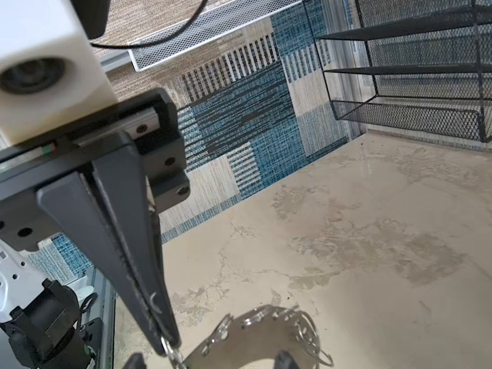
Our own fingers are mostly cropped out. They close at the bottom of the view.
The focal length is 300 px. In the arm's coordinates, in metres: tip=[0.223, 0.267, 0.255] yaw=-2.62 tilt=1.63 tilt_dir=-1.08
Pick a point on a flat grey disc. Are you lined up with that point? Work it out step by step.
Flat grey disc: pixel (250, 341)
Spot straight below the gripper: below the picture
Error right in the picture ≈ 0.008 m
Error up in the picture ≈ 0.037 m
Picture right, in the arm's axes = (cos(yaw), sin(yaw)) = (cos(-2.62), sin(-2.62)) = (-0.867, -0.498)
Picture up, in the arm's axes = (-sin(yaw), cos(yaw)) = (0.498, -0.867)
Move = error right × picture right + error up × picture up = 0.008 × (-0.867, -0.498) + 0.037 × (0.498, -0.867) = (0.011, -0.036) m
Goal = tip + move = (0.223, 0.267) + (0.011, -0.036) = (0.234, 0.231) m
Distance to move = √(0.011² + (-0.036)²) = 0.038 m
Lined up (within 0.02 m)? 0.038 ≥ 0.02, so no
